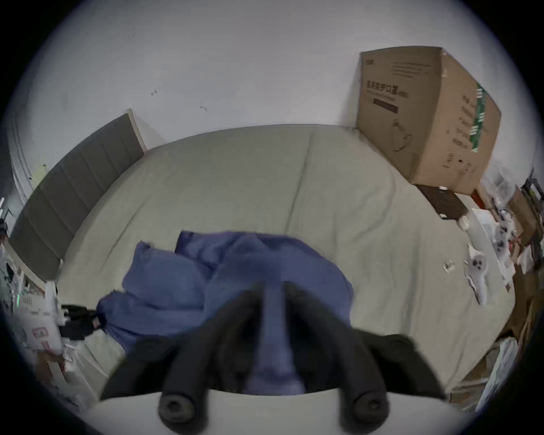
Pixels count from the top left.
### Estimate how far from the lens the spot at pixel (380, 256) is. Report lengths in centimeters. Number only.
25.9

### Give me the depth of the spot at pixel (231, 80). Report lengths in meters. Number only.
0.666

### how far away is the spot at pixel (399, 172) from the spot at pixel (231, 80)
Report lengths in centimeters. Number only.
94.5

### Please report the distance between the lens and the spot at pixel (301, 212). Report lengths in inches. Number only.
13.8

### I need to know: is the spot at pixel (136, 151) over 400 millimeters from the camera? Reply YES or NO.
YES.

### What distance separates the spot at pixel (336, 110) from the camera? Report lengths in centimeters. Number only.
76.9

